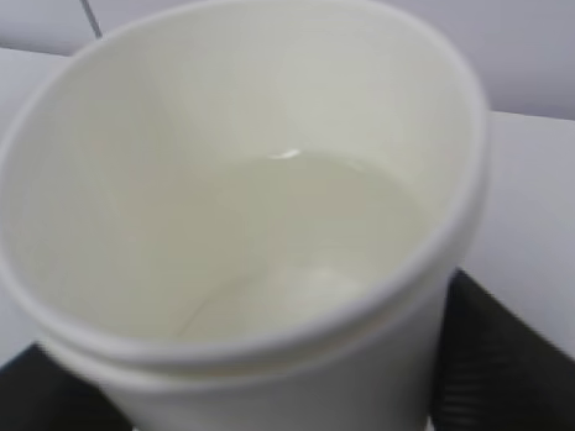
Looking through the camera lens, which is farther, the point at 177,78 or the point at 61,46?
the point at 61,46

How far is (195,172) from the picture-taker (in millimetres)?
128

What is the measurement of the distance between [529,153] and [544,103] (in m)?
0.046

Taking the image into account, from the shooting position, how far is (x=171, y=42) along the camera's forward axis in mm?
109

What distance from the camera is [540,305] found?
214 mm

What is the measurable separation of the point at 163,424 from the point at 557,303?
0.566 feet

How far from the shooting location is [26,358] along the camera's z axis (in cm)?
8.7

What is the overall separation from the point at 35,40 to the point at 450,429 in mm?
469

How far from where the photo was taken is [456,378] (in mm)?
102

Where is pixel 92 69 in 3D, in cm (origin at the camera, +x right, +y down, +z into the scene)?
(-3.4, -2.5, 10.3)

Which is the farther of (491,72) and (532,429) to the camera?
(491,72)

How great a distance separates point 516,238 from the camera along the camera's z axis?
0.776ft

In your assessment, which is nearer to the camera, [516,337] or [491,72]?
[516,337]

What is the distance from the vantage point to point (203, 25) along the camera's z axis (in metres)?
0.108

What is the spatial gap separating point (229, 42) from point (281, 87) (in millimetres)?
13

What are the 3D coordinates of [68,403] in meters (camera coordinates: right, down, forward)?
(-0.029, 0.025, 0.083)

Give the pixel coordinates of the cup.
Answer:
(250, 222)

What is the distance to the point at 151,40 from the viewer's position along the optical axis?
0.108m
